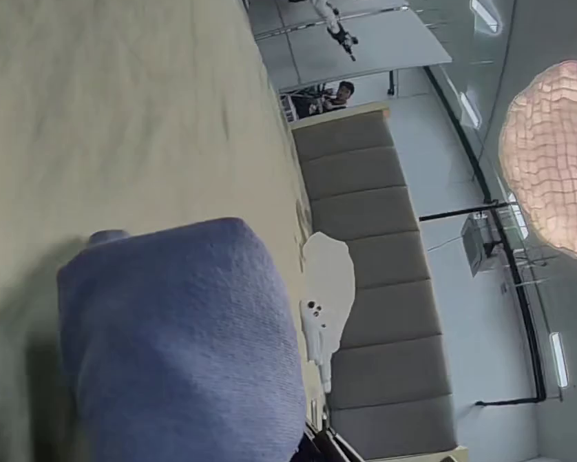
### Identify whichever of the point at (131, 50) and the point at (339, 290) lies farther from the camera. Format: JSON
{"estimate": "point at (339, 290)"}

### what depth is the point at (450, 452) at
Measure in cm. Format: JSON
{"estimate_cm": 83.8}

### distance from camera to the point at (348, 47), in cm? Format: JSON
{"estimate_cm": 268.1}

